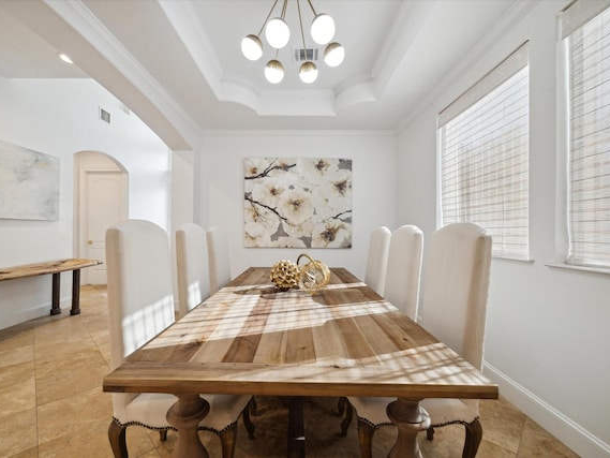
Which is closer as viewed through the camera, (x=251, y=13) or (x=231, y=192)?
(x=251, y=13)

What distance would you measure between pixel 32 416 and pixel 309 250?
304 centimetres

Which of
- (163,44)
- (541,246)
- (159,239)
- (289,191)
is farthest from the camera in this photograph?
(289,191)

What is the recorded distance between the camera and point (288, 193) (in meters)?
3.99

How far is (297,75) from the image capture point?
3.13 metres

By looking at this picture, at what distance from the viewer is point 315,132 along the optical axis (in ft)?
13.3

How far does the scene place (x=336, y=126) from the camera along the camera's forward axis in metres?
3.88

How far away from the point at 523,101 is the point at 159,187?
21.7 ft

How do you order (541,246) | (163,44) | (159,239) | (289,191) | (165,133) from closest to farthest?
(159,239)
(541,246)
(163,44)
(165,133)
(289,191)

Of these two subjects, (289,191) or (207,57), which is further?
(289,191)

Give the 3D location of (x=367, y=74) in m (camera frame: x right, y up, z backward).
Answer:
(0.68, 1.70, -3.13)

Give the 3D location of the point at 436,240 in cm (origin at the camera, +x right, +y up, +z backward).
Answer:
(64, -6, -140)

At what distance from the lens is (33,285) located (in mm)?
3378

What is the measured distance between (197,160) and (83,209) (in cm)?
328

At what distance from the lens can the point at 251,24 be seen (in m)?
2.36

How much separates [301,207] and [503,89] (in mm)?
2516

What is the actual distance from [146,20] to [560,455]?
11.5 ft

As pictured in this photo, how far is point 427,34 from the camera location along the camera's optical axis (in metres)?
2.10

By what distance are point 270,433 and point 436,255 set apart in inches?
51.1

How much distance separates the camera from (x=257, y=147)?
4.05m

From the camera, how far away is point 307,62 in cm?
192

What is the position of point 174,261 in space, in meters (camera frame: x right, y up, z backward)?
(-1.89, -0.46, -3.98)

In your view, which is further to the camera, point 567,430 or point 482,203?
point 482,203
